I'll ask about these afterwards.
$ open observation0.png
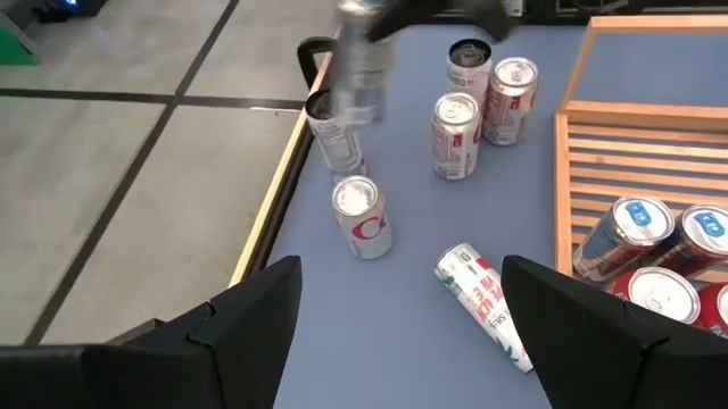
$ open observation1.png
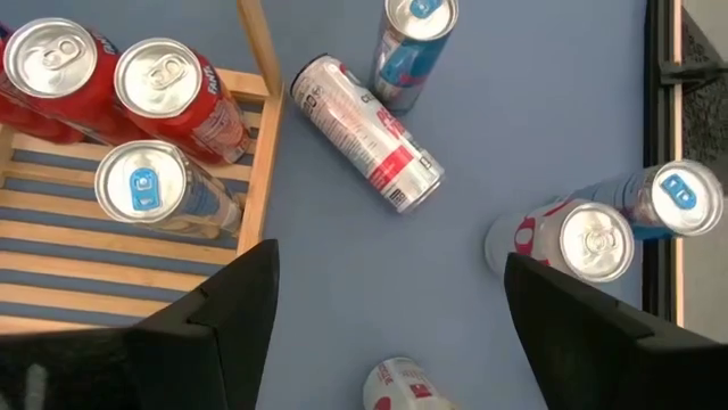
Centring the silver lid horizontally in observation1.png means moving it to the right.
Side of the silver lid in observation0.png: right.
